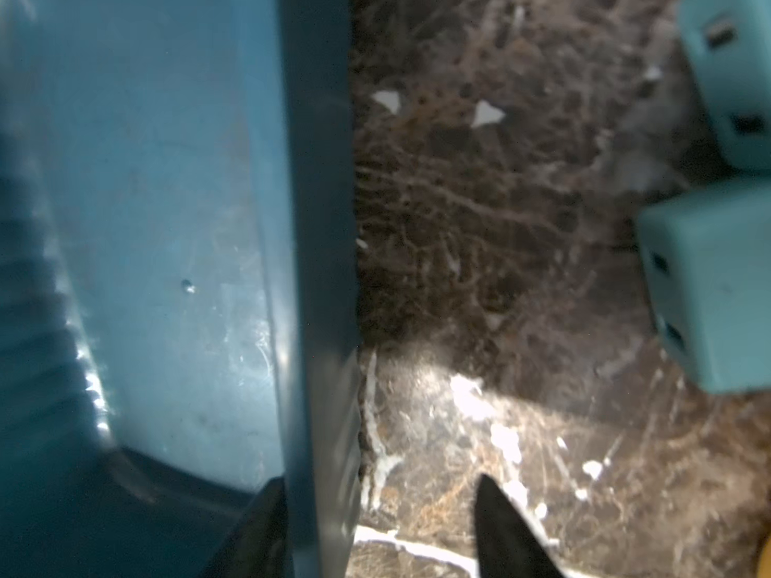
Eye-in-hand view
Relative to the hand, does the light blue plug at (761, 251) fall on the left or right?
The side of the gripper that the light blue plug at (761, 251) is on is the right.
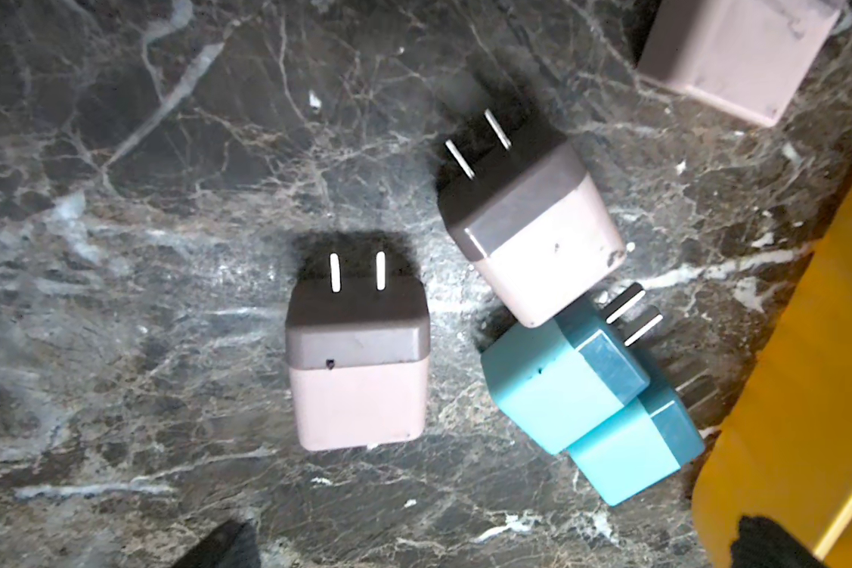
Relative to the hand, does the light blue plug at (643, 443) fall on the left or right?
The side of the gripper that the light blue plug at (643, 443) is on is the right.
